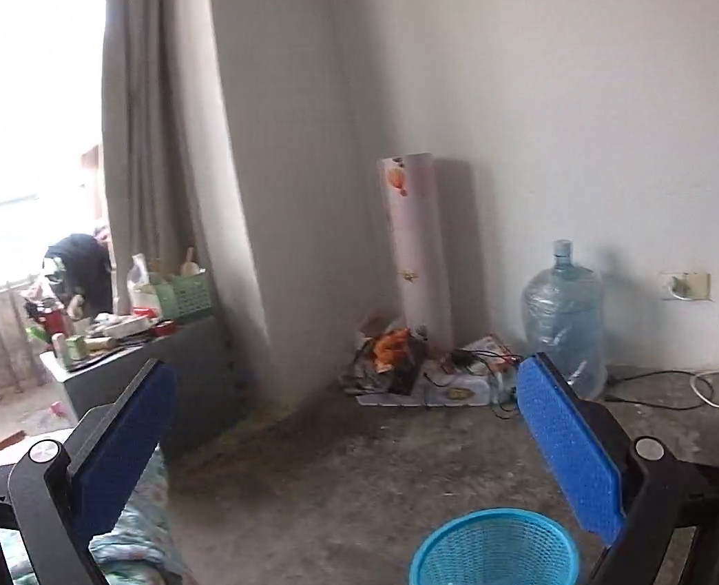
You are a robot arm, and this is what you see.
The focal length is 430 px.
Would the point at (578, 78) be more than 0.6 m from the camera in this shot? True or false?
true
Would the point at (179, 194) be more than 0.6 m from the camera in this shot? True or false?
true
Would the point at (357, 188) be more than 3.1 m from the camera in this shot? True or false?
false
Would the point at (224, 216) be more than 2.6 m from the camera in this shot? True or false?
false
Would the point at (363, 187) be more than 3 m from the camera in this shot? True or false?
false
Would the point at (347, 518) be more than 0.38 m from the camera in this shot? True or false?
true
